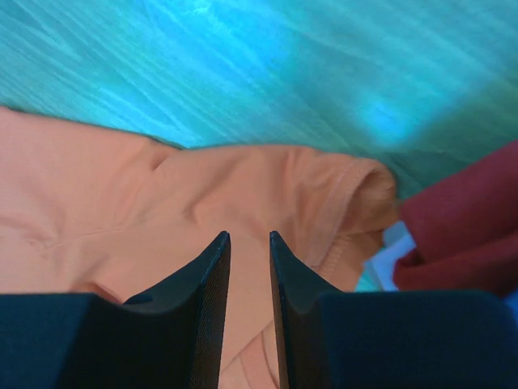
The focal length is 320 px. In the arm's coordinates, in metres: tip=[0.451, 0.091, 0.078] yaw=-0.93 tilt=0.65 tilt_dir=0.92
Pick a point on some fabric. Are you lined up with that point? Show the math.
Fabric: pixel (461, 220)
Going straight down, the gripper lands at: (267, 210)
Offset right in the picture ~ 0.086 m
Offset up in the picture ~ 0.015 m (measured in the arm's xy plane; from this camera angle, the point appears below the landing spot)
Picture right, in the arm's axes = (cos(yaw), sin(yaw)) = (cos(-0.93), sin(-0.93)) = (0.598, -0.802)
Picture up, in the arm's axes = (-sin(yaw), cos(yaw)) = (0.802, 0.598)
Move = offset right * picture right + offset up * picture up = 0.086 * (0.598, -0.802) + 0.015 * (0.802, 0.598) = (0.063, -0.060) m
New position = tip + move = (0.451, 0.091) + (0.063, -0.060) = (0.514, 0.031) m
Length of the move = sqrt(0.063**2 + (-0.060)**2) = 0.087 m
Lined up (within 0.02 m)? 0.087 >= 0.02, so no
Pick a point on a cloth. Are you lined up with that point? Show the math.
Cloth: pixel (107, 211)
Going straight down, the gripper lands at: (267, 210)
Offset right in the picture ~ -0.121 m
Offset up in the picture ~ -0.010 m
Picture right, in the arm's axes = (cos(yaw), sin(yaw)) = (cos(-0.93), sin(-0.93)) = (0.598, -0.802)
Picture up, in the arm's axes = (-sin(yaw), cos(yaw)) = (0.802, 0.598)
Move = offset right * picture right + offset up * picture up = -0.121 * (0.598, -0.802) + (-0.010) * (0.802, 0.598) = (-0.080, 0.091) m
New position = tip + move = (0.451, 0.091) + (-0.080, 0.091) = (0.371, 0.182) m
Length of the move = sqrt((-0.080)**2 + 0.091**2) = 0.121 m
Lined up (within 0.02 m)? 0.121 >= 0.02, so no
